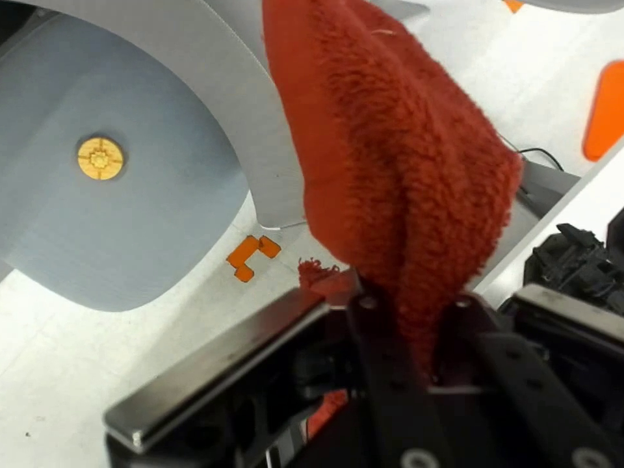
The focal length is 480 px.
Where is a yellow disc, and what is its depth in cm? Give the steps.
Pixel: (99, 151)
Edges: (77, 158), (123, 158)
Size in pixels = 123 - 77 = 46 px
Actual size ≈ 7.3 cm
Distance = focal length × actual size / size in pixels = 480 × 7.3 / 46 = 76.2 cm
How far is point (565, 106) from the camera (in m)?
1.386
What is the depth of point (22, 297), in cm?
131.7
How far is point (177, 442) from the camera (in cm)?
8.6
